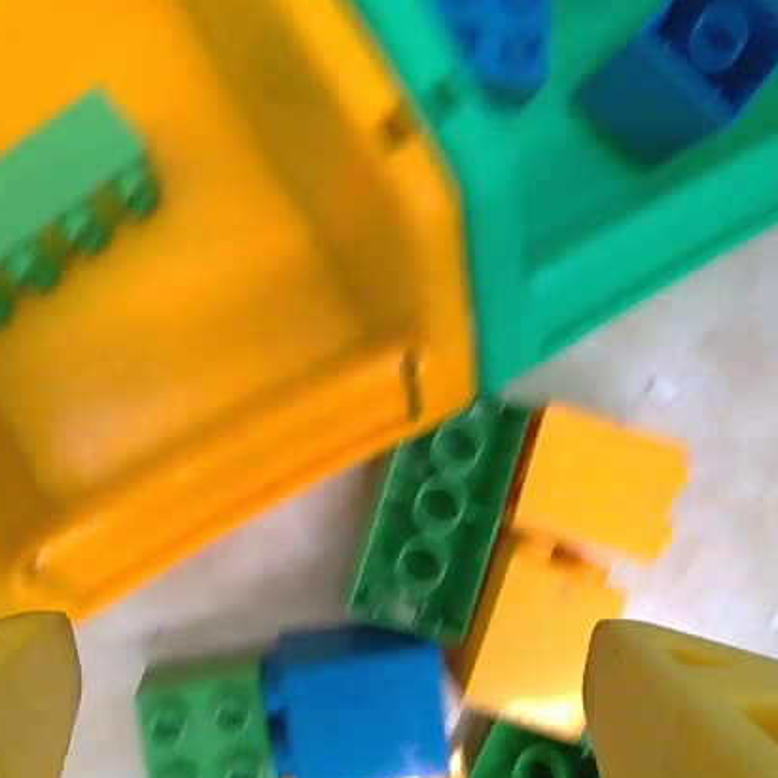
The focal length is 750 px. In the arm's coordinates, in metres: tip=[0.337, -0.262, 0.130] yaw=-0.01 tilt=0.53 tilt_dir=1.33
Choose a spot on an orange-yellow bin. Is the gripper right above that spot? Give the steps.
Orange-yellow bin: at (229, 487)
Where the gripper would land: (277, 531)
Gap right in the picture ≈ -0.013 m
Gap up in the picture ≈ 0.015 m
Picture right, in the arm's axes = (cos(yaw), sin(yaw)) = (cos(-0.01), sin(-0.01)) = (1.000, -0.010)
Picture up, in the arm's axes = (-sin(yaw), cos(yaw)) = (0.010, 1.000)
Move = gap right · picture right + gap up · picture up = -0.013 · (1.000, -0.010) + 0.015 · (0.010, 1.000) = (-0.013, 0.015) m
New position = tip + move = (0.337, -0.262) + (-0.013, 0.015) = (0.324, -0.247) m
Length of the move = √((-0.013)² + 0.015²) = 0.01985 m
Lined up (within 0.02 m)? 0.01985 < 0.02, so yes
